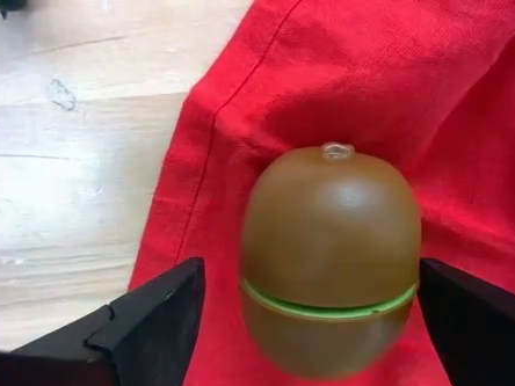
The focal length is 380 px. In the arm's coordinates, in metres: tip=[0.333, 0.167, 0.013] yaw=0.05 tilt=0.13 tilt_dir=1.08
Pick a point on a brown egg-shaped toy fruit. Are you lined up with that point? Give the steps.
Brown egg-shaped toy fruit: pixel (332, 224)
Going straight down, the gripper lands at: (318, 277)
Error right in the picture ≈ 0.000 m
Error up in the picture ≈ 0.021 m
Picture right, in the arm's axes = (cos(yaw), sin(yaw)) = (cos(0.05), sin(0.05)) = (0.999, 0.050)
Picture up, in the arm's axes = (-sin(yaw), cos(yaw)) = (-0.050, 0.999)
Move = error right × picture right + error up × picture up = 0.000 × (0.999, 0.050) + 0.021 × (-0.050, 0.999) = (-0.001, 0.021) m
Goal = tip + move = (0.333, 0.167) + (-0.001, 0.021) = (0.332, 0.188) m
Distance to move = √((-0.001)² + 0.021²) = 0.021 m
Lined up (within 0.02 m)? 0.021 ≥ 0.02, so no
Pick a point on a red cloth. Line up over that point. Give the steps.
Red cloth: pixel (488, 92)
Going straight down, the gripper lands at: (318, 277)
Error right in the picture ≈ 0.054 m
Error up in the picture ≈ 0.052 m
Picture right, in the arm's axes = (cos(yaw), sin(yaw)) = (cos(0.05), sin(0.05)) = (0.999, 0.050)
Picture up, in the arm's axes = (-sin(yaw), cos(yaw)) = (-0.050, 0.999)
Move = error right × picture right + error up × picture up = 0.054 × (0.999, 0.050) + 0.052 × (-0.050, 0.999) = (0.051, 0.055) m
Goal = tip + move = (0.333, 0.167) + (0.051, 0.055) = (0.384, 0.222) m
Distance to move = √(0.051² + 0.055²) = 0.075 m
Lined up before moving (within 0.02 m)? 0.075 ≥ 0.02, so no
